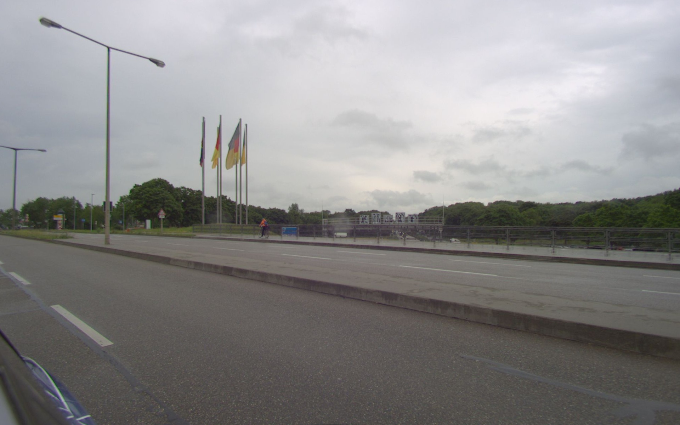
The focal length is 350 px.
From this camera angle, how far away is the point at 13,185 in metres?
41.5

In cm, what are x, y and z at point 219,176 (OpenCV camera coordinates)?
(-1981, -581, 6094)

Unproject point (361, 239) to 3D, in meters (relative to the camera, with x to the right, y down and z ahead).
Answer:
(2.07, 2.07, 26.97)

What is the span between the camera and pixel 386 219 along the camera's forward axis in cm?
5204

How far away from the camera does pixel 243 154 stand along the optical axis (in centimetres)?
6682

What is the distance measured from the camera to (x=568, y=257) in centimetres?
1430

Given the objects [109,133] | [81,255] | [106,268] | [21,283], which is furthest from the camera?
[109,133]

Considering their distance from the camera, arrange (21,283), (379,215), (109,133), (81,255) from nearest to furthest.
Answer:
1. (21,283)
2. (81,255)
3. (109,133)
4. (379,215)

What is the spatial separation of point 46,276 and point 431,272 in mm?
10368

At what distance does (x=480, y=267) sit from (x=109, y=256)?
14322 mm

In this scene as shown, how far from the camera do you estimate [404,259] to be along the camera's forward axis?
14.4 m

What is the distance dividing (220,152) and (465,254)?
52.7 meters

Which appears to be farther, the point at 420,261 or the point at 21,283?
the point at 420,261

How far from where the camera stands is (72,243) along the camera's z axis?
69.4 feet

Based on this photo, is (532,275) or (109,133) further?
(109,133)

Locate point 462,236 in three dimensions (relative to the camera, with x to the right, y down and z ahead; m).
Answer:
(7.85, 1.53, 21.73)

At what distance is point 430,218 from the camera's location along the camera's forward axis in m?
49.5

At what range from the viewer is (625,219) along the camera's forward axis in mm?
78820

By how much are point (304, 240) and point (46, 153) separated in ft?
124

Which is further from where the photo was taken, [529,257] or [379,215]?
[379,215]

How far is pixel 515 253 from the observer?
1619 cm

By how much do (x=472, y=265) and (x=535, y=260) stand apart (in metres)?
4.79

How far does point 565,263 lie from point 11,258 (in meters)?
22.9
